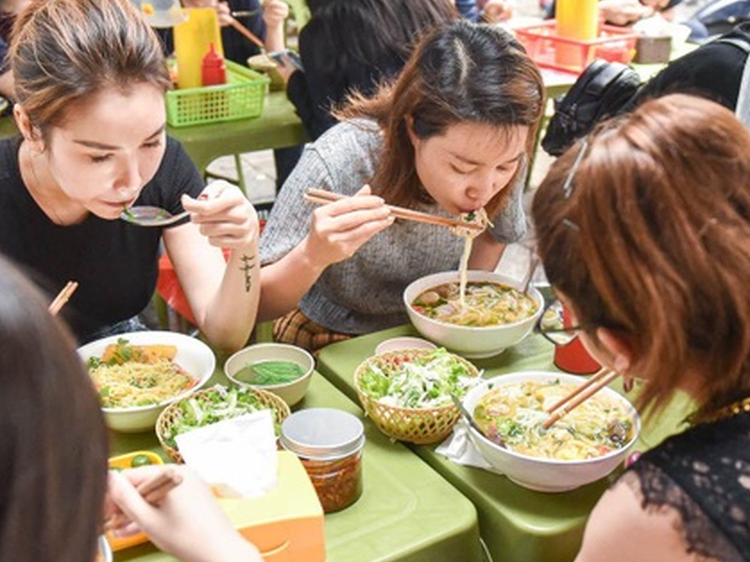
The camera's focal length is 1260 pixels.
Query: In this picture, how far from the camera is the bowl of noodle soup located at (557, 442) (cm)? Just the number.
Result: 142
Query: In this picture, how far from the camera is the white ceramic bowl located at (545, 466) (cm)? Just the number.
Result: 135
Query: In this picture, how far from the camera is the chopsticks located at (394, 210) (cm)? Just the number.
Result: 168
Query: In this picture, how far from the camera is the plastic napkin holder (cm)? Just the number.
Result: 127
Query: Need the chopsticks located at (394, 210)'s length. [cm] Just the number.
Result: 23
